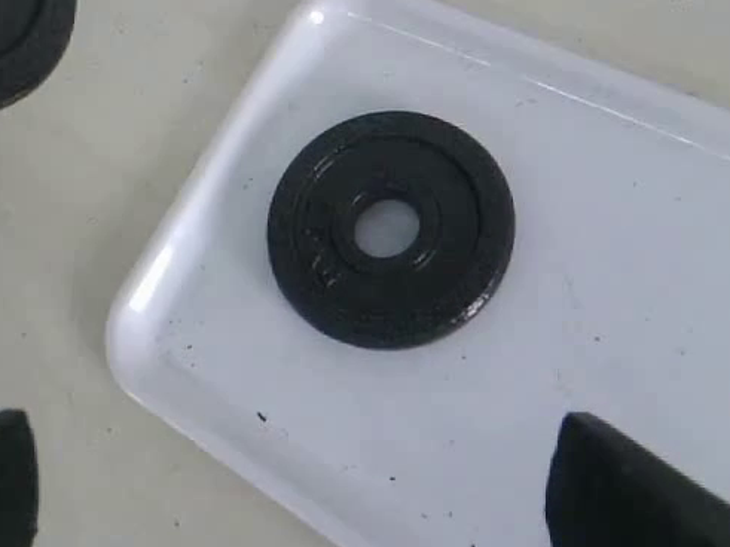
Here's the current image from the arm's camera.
<question>The white tray seen at (x=629, y=315) sideways from the fingers: how far? A rough figure will do.</question>
<answer>Just about 117 mm to the right.</answer>
<question>How far forward of the tool tip is the white tray seen at (x=629, y=315), along the tool axis? A rough figure will do.</question>
<answer>About 131 mm along the axis.</answer>
